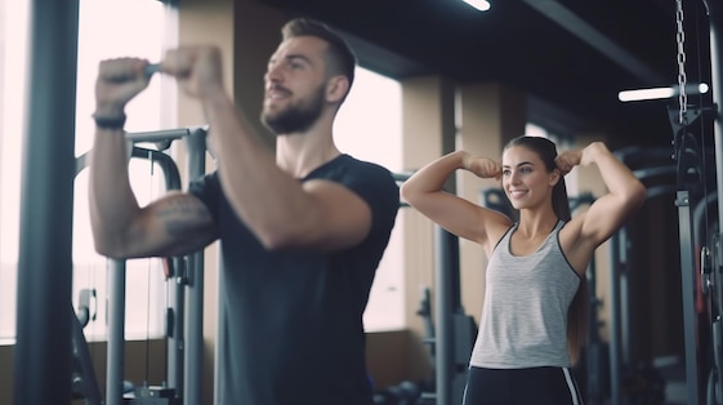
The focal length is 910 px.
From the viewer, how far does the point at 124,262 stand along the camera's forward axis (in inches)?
111

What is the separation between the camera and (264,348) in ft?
3.56

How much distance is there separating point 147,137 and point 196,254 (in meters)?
0.40

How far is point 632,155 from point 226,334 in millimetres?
3467

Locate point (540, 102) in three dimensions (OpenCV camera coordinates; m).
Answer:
(1.63, -0.91, 8.23)

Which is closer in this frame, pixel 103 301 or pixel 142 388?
pixel 142 388

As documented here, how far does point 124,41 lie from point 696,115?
2.94m

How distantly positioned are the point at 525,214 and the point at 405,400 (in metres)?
3.21

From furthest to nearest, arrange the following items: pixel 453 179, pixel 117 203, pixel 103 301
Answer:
pixel 453 179 → pixel 103 301 → pixel 117 203

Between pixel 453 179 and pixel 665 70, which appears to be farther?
pixel 665 70

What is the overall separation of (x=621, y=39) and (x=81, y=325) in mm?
4530

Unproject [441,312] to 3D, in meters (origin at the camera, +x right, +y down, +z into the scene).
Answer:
(0.30, 0.41, 3.41)

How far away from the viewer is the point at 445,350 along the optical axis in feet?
11.2

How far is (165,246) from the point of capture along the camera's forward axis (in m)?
1.17

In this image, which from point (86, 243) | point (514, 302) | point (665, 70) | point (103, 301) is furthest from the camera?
point (665, 70)

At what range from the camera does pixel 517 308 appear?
198cm

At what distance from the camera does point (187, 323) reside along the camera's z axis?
272cm

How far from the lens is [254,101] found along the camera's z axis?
4.91 metres

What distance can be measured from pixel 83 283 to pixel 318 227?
3508 millimetres

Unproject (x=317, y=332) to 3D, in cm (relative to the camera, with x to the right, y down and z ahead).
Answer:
(-5, 15, 108)

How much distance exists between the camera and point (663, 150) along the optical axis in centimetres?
440

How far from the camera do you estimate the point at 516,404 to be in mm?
1912

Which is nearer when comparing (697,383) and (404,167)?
(697,383)
